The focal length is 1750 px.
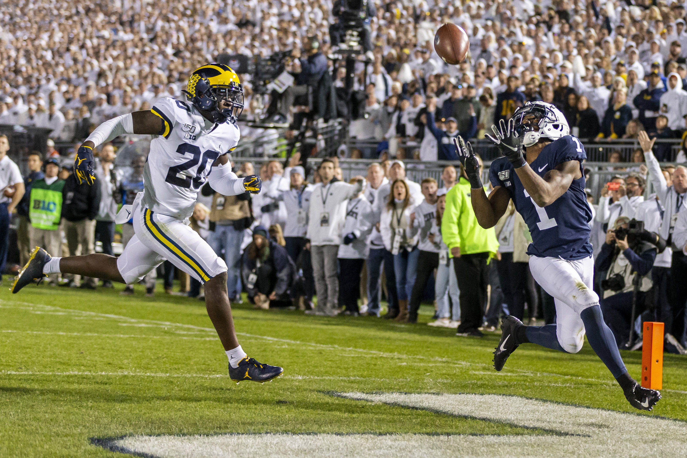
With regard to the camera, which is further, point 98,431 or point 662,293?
point 662,293

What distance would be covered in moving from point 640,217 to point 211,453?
1160 cm

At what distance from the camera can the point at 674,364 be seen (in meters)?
15.3

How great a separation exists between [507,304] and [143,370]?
997cm

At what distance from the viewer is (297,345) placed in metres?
16.1

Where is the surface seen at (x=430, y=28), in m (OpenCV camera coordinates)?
(1.95, -4.46, 38.84)

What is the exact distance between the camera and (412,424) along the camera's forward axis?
9.01 metres

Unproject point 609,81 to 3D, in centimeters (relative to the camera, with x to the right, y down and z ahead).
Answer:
(422, -235, 2777)

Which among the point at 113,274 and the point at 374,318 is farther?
the point at 374,318

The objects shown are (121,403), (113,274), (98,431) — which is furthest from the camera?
(113,274)

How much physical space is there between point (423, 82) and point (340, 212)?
34.4 ft

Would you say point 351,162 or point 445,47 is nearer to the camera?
point 445,47

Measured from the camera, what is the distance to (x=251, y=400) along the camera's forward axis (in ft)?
33.5

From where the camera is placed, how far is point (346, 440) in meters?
8.10

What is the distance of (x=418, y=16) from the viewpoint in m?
41.6

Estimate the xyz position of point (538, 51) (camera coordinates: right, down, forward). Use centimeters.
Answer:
(363, -331, 3253)

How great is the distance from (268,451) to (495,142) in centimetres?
268

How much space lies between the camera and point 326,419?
9148mm

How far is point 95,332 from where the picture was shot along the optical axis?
54.1 ft

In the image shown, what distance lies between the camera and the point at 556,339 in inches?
400

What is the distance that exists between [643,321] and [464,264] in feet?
7.78

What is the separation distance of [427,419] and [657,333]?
1.46 meters

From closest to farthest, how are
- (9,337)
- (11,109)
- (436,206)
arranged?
(9,337) < (436,206) < (11,109)
